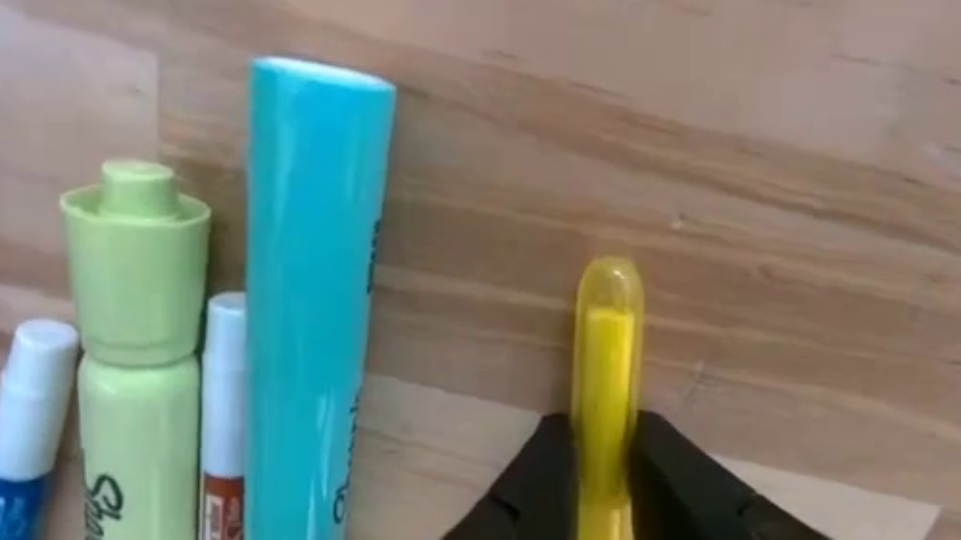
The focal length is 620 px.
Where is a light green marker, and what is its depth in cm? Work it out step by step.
Pixel: (139, 371)
Edges: (78, 377), (201, 368)
Span in the image = sqrt((201 - 78)**2 + (377 - 368)**2) = 123 px
True span ~ 1.9 cm
Distance = focal length * true span / span in the image = 620 * 1.9 / 123 = 9.6 cm
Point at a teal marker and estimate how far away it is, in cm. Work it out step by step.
Pixel: (314, 316)
Edges: (247, 316), (368, 319)
Span in the image = sqrt((368 - 247)**2 + (319 - 316)**2) = 121 px
True span ~ 1.7 cm
Distance = focal length * true span / span in the image = 620 * 1.7 / 121 = 8.7 cm
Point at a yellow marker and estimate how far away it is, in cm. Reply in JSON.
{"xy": [604, 371], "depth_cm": 10.0}
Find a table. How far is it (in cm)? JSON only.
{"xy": [919, 216], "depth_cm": 9.6}
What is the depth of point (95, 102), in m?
0.093
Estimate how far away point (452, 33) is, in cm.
8.7
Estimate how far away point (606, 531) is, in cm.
10.9
